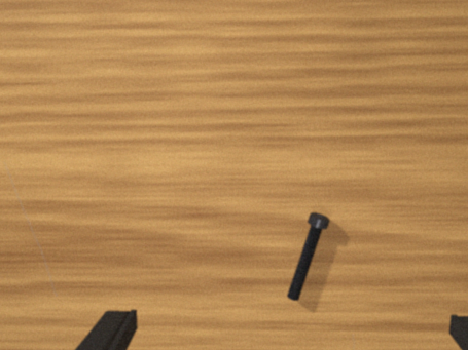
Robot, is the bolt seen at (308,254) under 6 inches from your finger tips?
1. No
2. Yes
2
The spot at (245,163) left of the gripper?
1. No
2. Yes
2
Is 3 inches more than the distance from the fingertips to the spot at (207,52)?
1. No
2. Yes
1
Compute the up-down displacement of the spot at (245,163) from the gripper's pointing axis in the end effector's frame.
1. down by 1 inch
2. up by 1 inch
2
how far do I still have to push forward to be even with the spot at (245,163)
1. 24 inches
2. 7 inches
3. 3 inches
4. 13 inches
3
